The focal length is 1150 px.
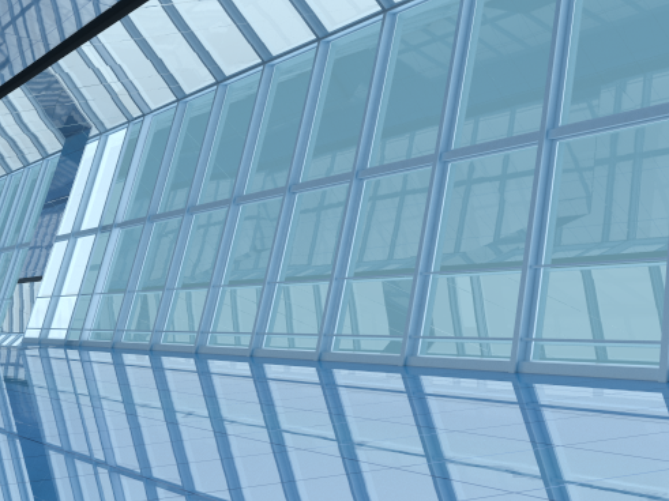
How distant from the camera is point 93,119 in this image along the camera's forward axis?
75.5 ft

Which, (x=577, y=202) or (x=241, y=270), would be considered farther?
(x=577, y=202)

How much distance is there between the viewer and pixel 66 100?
60.8 ft

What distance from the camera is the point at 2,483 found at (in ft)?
20.4

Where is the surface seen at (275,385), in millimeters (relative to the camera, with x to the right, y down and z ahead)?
(-540, 1163, 11546)

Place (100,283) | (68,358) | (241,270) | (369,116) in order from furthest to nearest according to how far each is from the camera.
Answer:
(241,270) → (100,283) → (68,358) → (369,116)

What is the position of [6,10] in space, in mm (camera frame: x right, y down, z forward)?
(-3441, -2418, 11921)

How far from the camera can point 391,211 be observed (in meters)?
41.1

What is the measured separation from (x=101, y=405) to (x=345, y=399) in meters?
2.09

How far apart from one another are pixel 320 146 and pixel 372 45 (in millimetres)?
5250

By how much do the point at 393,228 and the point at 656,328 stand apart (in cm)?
1350

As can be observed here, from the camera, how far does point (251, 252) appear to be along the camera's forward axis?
126 ft

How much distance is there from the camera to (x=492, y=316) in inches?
1705

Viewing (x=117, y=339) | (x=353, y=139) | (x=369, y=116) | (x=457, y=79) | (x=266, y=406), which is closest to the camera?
(x=266, y=406)

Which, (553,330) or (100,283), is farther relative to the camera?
(553,330)

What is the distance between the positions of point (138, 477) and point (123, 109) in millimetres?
16864

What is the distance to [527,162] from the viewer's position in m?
45.7

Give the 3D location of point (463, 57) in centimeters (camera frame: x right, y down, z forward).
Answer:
(159, -227, 1413)

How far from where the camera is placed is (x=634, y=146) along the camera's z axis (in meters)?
49.1

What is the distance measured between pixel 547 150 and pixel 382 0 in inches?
149

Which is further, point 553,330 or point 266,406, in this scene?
point 553,330

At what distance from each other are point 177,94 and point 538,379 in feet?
41.0

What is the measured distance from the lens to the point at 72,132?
25266 millimetres
